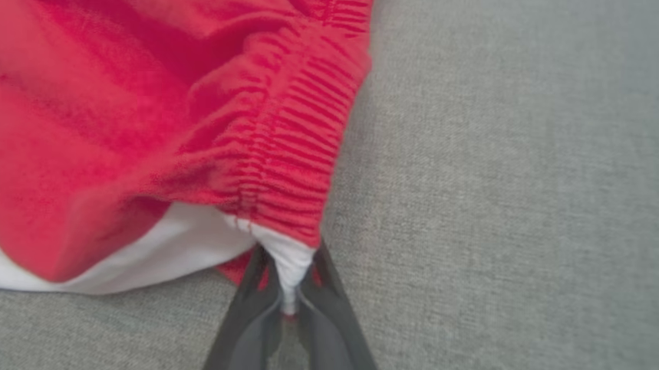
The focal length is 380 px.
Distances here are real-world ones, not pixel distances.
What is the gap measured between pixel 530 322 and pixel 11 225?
0.15 meters

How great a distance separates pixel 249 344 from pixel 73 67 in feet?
0.44

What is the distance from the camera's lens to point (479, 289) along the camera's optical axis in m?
0.11

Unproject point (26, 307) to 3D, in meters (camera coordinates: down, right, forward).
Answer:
(0.037, -0.091, 0.104)

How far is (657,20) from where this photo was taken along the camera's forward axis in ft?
0.54

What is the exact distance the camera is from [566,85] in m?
0.14

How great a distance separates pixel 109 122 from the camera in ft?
0.41

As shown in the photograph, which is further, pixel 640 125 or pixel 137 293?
pixel 640 125

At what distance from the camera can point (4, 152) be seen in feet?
0.38

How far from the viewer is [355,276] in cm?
10.9

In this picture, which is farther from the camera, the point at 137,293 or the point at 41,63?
the point at 41,63

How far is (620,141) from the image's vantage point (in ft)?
0.43

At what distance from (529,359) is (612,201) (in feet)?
0.18

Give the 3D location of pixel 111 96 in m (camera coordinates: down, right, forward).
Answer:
(-0.032, -0.080, 0.130)

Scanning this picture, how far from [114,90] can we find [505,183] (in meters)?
0.14

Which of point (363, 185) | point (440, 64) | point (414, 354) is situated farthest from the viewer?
point (440, 64)

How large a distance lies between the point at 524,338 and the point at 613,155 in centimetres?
6.7

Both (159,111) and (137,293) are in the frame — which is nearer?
(137,293)

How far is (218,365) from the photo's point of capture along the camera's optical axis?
0.06 meters

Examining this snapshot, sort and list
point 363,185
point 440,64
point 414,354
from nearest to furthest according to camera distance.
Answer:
point 414,354 → point 363,185 → point 440,64

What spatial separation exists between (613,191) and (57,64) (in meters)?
0.20

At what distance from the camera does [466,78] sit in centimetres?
14.3

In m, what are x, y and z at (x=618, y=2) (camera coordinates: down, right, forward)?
(-0.078, 0.123, 0.171)
